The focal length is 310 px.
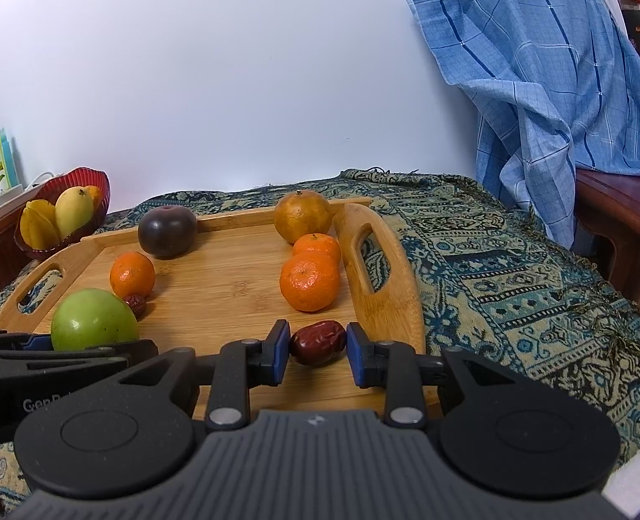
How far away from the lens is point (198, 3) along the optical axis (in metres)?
0.429

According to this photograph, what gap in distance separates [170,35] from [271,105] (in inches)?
10.96

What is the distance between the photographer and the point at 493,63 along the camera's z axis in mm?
439

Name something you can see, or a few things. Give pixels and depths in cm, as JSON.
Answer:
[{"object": "red jujube", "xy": [318, 342], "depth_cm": 13.8}]

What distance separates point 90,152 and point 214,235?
531 mm

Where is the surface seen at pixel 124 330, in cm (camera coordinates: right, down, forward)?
(-10.8, 4.0, 14.5)

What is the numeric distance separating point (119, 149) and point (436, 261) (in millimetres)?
677

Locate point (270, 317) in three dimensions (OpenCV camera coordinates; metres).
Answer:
(-0.034, 0.038, 0.205)

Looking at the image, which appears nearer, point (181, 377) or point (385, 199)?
point (181, 377)

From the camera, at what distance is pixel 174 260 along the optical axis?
288mm

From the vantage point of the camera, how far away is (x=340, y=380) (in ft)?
0.485

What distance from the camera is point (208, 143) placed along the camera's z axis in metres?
0.581

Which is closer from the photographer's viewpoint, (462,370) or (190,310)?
(462,370)

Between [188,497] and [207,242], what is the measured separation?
0.302 m

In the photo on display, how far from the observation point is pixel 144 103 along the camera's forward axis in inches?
20.56

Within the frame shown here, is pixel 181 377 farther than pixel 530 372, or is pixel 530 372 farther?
pixel 530 372

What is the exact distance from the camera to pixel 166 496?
3.3cm

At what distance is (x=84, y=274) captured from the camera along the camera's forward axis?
282 millimetres
